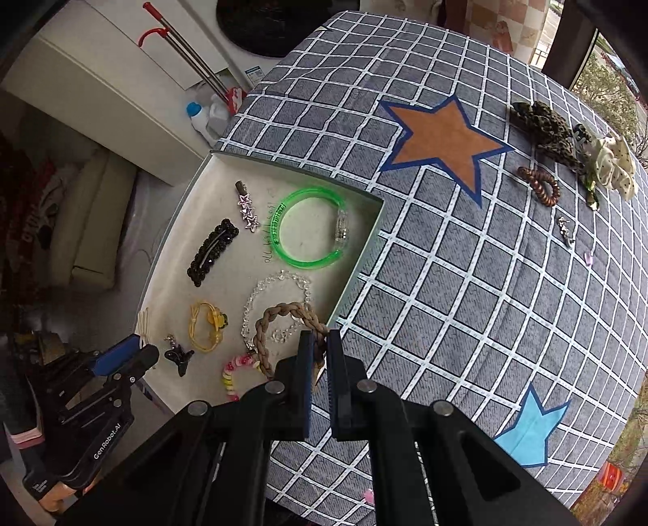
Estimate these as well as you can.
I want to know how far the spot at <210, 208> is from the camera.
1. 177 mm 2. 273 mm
2
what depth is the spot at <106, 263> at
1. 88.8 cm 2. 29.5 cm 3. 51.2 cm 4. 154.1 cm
1
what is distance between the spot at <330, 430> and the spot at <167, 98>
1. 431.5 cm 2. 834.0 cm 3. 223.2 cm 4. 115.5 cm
4
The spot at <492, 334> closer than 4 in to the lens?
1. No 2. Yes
1
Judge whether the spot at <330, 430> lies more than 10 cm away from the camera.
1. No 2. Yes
2
